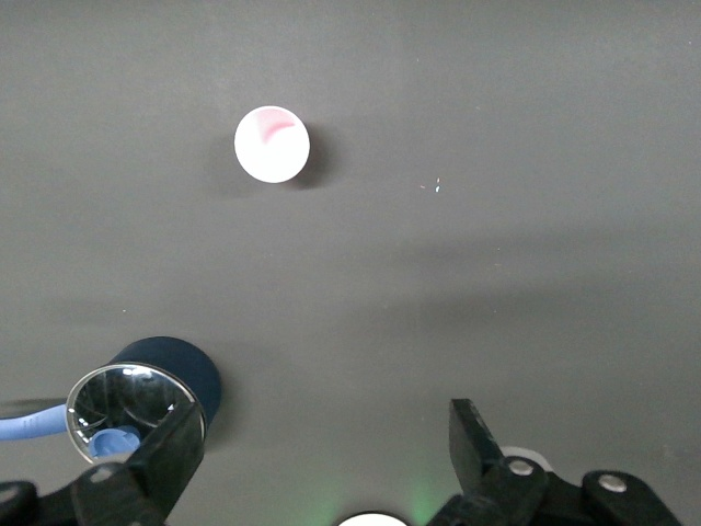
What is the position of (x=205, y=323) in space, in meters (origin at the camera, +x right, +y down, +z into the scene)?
(-0.204, 0.077, 0.583)

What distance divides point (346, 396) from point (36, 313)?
447 millimetres

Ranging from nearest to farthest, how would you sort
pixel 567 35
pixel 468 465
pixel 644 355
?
pixel 468 465
pixel 567 35
pixel 644 355

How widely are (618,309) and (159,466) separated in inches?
23.89

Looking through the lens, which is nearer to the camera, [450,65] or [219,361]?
[450,65]

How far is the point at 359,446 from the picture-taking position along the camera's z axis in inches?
25.00

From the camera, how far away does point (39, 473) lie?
658mm

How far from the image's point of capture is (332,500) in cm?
66.5

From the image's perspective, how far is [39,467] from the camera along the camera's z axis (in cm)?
65.4

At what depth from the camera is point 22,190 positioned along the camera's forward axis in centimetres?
53.4

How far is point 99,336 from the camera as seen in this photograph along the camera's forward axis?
591 mm

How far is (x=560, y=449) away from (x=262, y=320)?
0.481 meters

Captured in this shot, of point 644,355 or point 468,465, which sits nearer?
point 468,465

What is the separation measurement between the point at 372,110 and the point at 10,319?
57.0 centimetres

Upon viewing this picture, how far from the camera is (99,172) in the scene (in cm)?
52.7

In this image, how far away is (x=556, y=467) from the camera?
64.0cm

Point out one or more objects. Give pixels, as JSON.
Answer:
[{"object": "glass lid", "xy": [127, 404]}]

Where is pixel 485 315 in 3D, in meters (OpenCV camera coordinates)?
(0.177, 0.064, 0.571)
